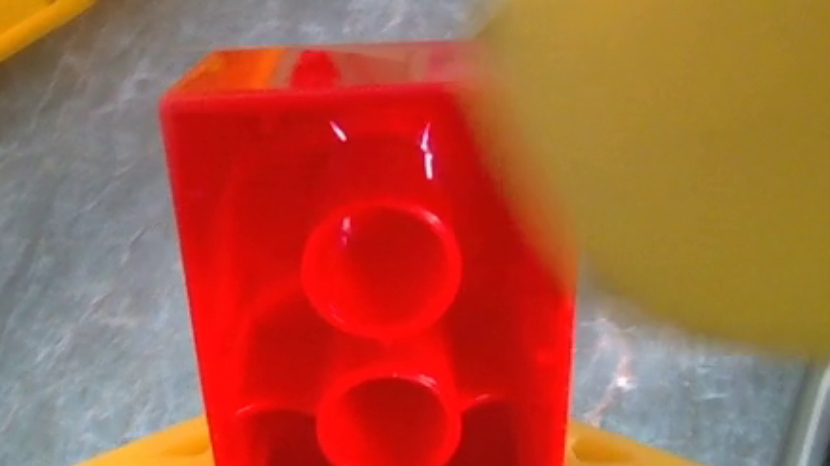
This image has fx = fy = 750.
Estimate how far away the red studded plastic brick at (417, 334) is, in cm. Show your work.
Actual size ≈ 3.1 cm
Edges: (199, 368), (572, 311)
Apparent size = √((572 - 199)² + (368 - 311)²) = 377 px
Distance from the camera = focal length · actual size / apparent size = 750 · 3.1 / 377 = 6.2 cm
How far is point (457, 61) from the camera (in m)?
0.06
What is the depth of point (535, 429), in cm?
6.3
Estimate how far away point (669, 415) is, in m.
0.33
